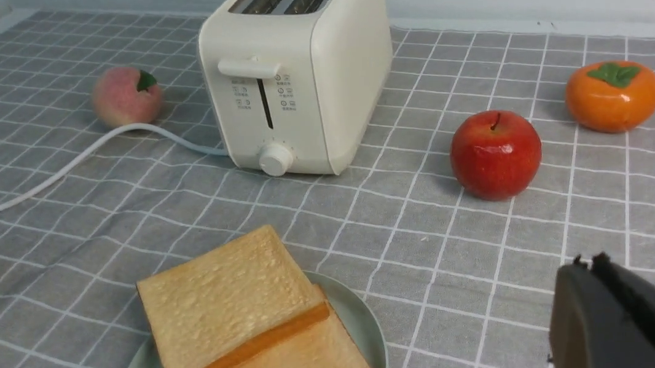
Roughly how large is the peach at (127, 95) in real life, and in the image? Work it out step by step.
True span ≈ 6.9 cm
Edge pixels: (127, 66), (127, 123)
Span in pixels = 123 - 66 = 57 px
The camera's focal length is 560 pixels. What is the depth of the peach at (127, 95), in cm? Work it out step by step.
Depth = focal length × true span / span in pixels = 560 × 6.9 / 57 = 67.8 cm
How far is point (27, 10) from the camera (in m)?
1.073
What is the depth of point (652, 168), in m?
0.529
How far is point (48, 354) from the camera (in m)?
0.445
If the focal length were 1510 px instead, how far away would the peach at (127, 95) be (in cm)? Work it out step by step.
Depth = focal length × true span / span in pixels = 1510 × 6.9 / 57 = 182.8 cm
